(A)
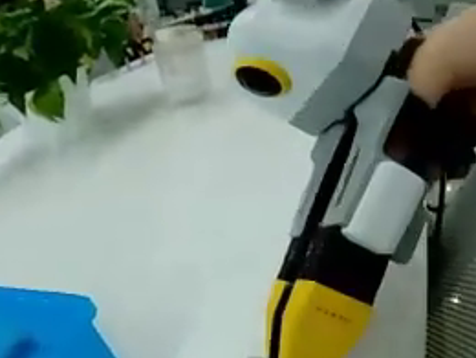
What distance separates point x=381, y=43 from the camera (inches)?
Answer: 5.8 inches
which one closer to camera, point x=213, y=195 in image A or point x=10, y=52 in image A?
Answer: point x=213, y=195 in image A
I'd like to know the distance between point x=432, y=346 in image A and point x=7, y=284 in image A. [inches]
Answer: 14.4 inches
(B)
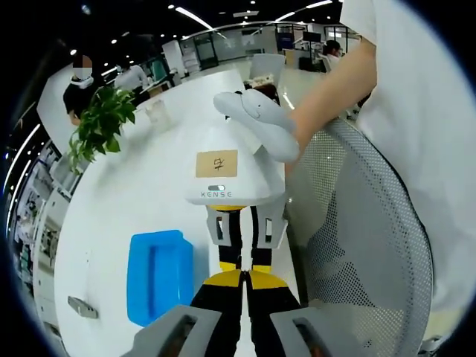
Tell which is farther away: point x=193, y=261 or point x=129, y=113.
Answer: point x=129, y=113
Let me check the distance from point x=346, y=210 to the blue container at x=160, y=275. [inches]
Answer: 13.0 inches
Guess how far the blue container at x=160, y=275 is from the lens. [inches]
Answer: 9.1 inches
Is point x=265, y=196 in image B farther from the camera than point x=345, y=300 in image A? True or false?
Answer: false
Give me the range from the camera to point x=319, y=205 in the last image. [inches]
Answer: 9.3 inches
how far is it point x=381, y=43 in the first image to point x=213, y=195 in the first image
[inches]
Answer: 9.3 inches
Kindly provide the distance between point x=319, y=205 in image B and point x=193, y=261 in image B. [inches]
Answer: 9.3 inches
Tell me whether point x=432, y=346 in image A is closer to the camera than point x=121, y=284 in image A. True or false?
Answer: true
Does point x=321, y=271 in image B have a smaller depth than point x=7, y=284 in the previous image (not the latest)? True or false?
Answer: true
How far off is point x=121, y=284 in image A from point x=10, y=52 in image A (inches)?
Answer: 17.9 inches
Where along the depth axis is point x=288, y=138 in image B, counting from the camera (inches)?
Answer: 2.9 inches
